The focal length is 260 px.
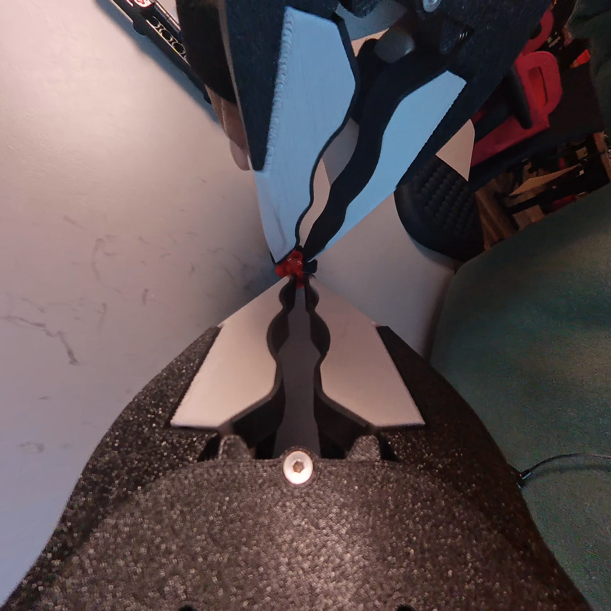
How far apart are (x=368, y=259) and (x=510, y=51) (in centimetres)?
16.1

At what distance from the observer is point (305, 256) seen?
15.3cm

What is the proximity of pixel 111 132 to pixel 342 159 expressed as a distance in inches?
4.87

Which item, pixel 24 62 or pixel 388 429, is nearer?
pixel 388 429

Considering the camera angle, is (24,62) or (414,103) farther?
(24,62)

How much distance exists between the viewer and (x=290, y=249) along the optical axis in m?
0.13

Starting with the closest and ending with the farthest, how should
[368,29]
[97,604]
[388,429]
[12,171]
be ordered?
[97,604] < [388,429] < [368,29] < [12,171]

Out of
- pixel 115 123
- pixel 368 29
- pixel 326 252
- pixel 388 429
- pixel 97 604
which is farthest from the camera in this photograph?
pixel 326 252

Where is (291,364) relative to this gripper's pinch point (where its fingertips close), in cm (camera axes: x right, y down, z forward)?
(-0.9, 5.4, 1.8)

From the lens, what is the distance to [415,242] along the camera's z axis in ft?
0.95

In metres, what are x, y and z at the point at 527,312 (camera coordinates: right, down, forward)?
(0.180, 0.006, 0.207)

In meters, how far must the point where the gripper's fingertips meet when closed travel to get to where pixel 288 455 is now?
0.11

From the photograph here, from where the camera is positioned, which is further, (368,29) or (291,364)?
(291,364)

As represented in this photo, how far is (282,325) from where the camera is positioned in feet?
0.34

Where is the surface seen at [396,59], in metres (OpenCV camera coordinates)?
(0.032, -0.087, 0.090)

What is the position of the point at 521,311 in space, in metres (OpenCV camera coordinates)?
(0.178, 0.005, 0.212)

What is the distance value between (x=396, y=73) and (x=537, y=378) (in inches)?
8.40

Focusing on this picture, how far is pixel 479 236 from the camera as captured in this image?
351 millimetres

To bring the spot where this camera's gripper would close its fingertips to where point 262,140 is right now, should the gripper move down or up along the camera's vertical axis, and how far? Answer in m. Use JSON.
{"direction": "up", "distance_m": 0.038}

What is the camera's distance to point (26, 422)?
3.92 inches

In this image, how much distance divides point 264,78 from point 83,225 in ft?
0.36

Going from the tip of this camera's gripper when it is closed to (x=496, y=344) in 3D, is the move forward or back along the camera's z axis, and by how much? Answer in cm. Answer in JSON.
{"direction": "forward", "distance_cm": 6.1}

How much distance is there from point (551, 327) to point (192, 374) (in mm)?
245

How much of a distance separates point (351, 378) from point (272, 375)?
0.02 meters

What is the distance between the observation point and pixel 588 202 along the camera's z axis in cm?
22.3

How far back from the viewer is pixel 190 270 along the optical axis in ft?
0.48

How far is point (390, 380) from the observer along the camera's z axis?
0.08 meters
